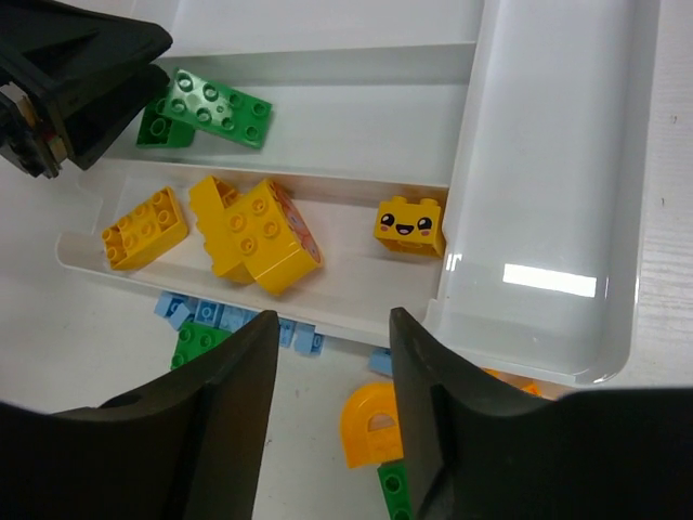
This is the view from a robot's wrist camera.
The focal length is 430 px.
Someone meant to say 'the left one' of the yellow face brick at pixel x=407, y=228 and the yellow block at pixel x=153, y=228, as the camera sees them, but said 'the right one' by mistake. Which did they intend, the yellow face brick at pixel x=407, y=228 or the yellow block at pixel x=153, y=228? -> the yellow block
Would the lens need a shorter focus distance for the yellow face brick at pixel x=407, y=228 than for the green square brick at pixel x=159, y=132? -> yes
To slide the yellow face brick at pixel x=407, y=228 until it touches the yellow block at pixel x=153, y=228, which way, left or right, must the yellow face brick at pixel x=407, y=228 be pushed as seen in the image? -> left
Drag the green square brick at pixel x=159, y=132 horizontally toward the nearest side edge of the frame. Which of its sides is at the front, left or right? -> left
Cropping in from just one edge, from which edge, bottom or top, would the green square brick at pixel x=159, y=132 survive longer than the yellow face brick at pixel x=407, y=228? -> bottom
